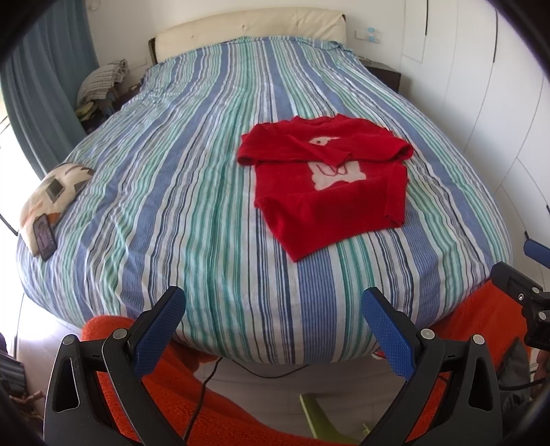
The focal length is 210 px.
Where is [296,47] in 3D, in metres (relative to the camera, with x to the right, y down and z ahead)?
(0.174, -1.249, 1.059)

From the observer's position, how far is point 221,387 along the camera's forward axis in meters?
0.607

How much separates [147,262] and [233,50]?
60.18 inches

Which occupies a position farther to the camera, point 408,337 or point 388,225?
point 388,225

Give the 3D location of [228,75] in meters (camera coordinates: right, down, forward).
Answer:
(-0.255, -0.910, 1.003)

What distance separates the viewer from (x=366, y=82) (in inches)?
31.25

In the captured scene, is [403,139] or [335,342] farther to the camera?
[403,139]

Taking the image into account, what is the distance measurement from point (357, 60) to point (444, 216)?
1.437 meters

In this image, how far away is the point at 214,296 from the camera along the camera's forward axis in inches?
10.92

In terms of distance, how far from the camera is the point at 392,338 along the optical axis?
0.072m

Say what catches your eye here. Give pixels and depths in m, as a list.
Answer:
- blue-green striped bedspread [193, 192]: 0.398 m

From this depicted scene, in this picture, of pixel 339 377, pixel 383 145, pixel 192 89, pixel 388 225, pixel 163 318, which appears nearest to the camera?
pixel 163 318

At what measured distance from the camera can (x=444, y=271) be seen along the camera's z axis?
0.868ft

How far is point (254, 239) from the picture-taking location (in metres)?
0.328

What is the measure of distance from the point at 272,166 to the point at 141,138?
20.64 inches

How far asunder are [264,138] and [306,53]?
115.0cm

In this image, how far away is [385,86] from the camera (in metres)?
0.742

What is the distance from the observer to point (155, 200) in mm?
397
